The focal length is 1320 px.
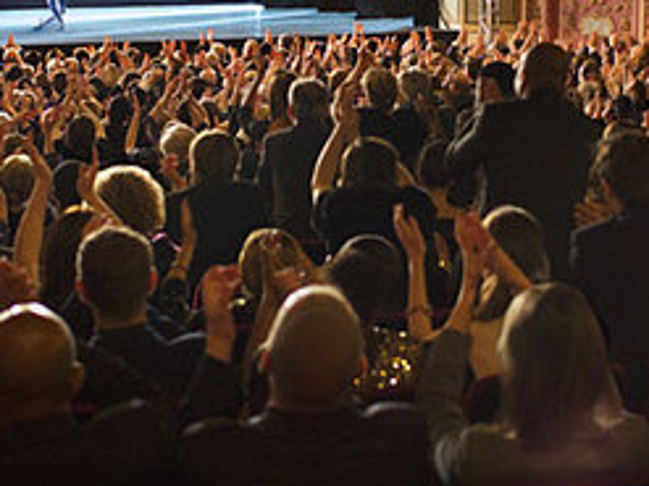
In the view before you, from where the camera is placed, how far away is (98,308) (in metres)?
2.91

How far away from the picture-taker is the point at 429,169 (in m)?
5.70

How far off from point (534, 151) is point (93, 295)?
7.61ft

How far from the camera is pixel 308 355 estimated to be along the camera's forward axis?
2.27 meters

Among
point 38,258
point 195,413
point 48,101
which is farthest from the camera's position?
point 48,101

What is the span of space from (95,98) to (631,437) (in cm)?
655

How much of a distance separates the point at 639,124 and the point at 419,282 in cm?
412

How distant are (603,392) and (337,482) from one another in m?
0.53

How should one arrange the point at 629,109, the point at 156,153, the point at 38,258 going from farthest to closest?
the point at 629,109, the point at 156,153, the point at 38,258

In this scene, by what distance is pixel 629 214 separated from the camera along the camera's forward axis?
361cm

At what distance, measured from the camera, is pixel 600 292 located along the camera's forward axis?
3.55 meters

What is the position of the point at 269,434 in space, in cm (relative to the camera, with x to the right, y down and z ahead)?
(-10, 33, 230)

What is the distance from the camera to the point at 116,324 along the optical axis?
293 cm

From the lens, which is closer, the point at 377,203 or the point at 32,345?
the point at 32,345

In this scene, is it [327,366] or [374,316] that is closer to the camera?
[327,366]

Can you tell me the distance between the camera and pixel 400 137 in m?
6.16

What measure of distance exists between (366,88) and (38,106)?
2429 mm

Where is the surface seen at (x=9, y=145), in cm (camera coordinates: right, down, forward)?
(-160, -49, 675)

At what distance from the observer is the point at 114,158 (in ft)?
20.0

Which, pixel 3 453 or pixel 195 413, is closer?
pixel 3 453

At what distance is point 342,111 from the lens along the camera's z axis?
503cm

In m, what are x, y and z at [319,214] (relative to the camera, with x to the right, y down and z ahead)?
(-0.02, -0.10, 4.44)

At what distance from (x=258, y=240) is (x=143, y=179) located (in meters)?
0.62
